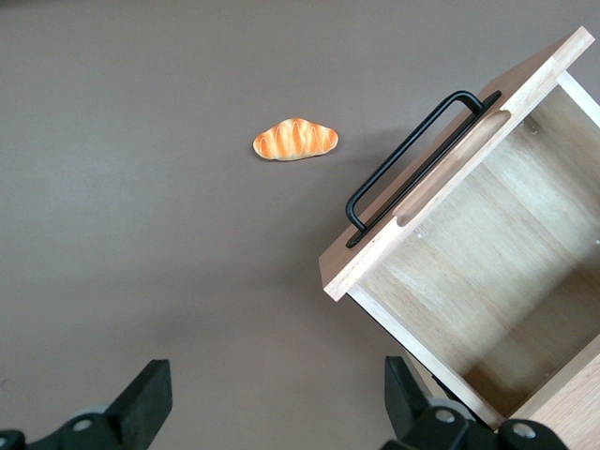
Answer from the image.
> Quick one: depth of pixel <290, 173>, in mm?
About 613 millimetres
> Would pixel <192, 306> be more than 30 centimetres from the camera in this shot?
Yes
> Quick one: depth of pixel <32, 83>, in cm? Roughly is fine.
About 60 centimetres
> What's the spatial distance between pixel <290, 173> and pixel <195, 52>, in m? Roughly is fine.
About 0.25 metres
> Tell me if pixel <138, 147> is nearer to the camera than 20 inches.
No
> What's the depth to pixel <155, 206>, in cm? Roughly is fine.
About 62 centimetres
